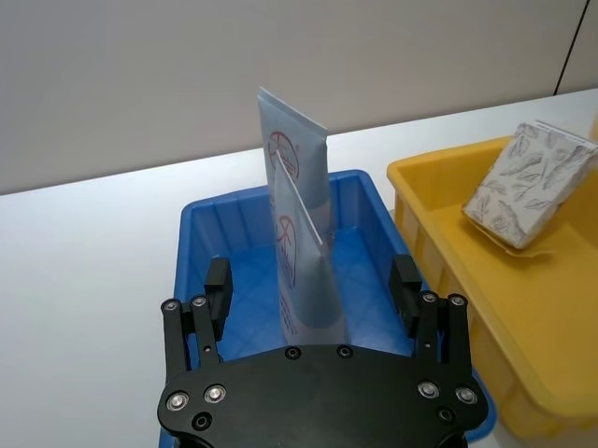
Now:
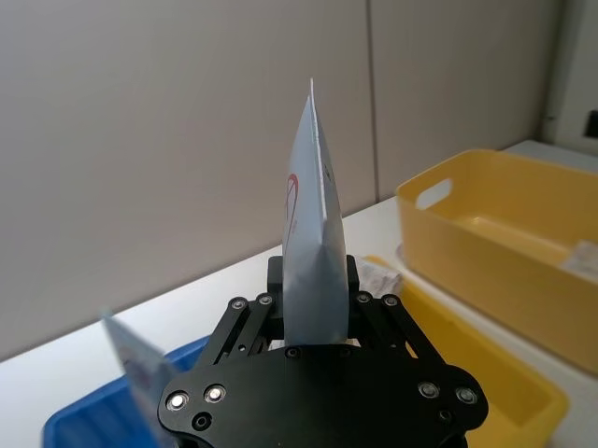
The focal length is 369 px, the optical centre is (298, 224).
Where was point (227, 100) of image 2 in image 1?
out of view
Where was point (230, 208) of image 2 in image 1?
[384, 59]
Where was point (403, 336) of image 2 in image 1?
on the gripper
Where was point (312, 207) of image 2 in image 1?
moved
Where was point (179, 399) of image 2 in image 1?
on the gripper
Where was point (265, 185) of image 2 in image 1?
[431, 38]
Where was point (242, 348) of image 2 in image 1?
on the gripper
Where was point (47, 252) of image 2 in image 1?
[198, 62]
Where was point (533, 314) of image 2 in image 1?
out of view
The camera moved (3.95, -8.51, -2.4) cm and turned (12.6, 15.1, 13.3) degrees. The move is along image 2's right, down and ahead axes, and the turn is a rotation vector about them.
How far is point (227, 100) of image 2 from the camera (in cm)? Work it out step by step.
Match in image 1: out of view, so can't triangulate
Estimated depth ≈ 45.5 cm
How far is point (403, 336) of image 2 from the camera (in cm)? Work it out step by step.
Match in image 1: it moves with the camera, so can't triangulate
Estimated depth ≈ 13.9 cm
